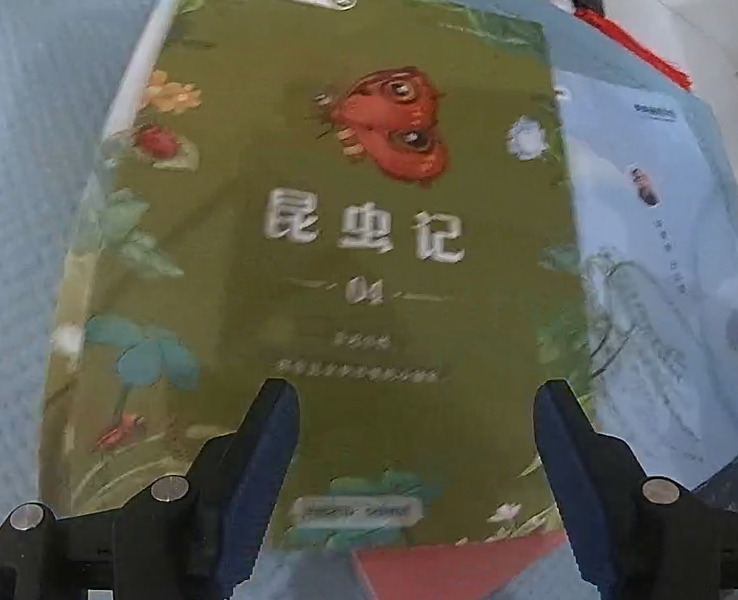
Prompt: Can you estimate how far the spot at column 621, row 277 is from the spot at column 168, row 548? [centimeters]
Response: About 19.8 centimeters.

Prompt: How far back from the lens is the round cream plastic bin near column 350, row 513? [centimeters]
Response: I don't see the round cream plastic bin anywhere in the frame.

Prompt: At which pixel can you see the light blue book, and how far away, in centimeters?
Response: column 660, row 269, 21.2 centimeters

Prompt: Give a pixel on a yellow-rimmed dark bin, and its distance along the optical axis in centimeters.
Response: I can't find the yellow-rimmed dark bin in this picture.

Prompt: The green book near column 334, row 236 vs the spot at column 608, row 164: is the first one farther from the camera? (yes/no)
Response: No.

